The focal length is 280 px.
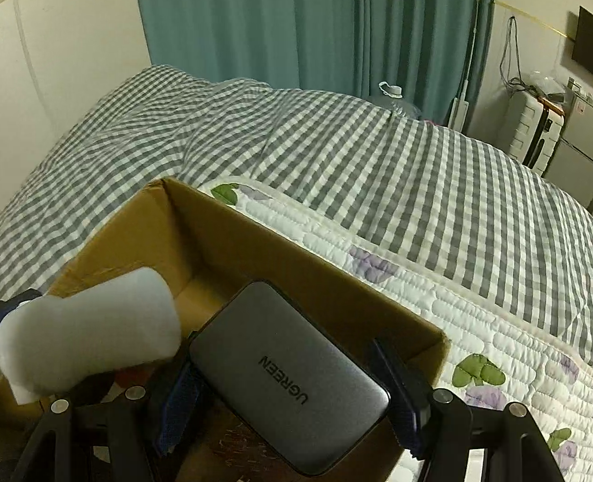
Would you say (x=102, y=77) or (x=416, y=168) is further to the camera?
(x=102, y=77)

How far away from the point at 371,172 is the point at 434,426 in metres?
0.282

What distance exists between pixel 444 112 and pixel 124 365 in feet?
7.196

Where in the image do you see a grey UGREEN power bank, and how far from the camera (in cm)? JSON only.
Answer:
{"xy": [290, 376], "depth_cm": 7.9}

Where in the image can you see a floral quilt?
[541, 368]

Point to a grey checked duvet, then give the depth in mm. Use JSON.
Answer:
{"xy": [335, 140], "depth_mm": 335}

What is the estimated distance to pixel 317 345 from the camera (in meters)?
0.082

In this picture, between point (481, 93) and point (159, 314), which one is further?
point (481, 93)

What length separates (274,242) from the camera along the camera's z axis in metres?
0.134

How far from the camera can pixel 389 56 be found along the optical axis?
160.7 cm

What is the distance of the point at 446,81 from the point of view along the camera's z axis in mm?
1513

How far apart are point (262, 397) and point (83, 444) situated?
0.199 ft

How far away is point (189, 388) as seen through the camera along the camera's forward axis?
0.263ft

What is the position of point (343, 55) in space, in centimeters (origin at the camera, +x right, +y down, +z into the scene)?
(31.3, -123.4, 156.6)

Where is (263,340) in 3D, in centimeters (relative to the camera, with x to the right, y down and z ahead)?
(-1.0, 3.1, 8.4)

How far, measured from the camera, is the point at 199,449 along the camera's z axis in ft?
0.497

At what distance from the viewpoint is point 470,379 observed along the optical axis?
16.8 centimetres

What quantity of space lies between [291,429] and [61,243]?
0.288 meters

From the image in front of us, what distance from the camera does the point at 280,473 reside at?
14.1cm

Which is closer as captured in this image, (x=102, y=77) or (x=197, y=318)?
(x=197, y=318)
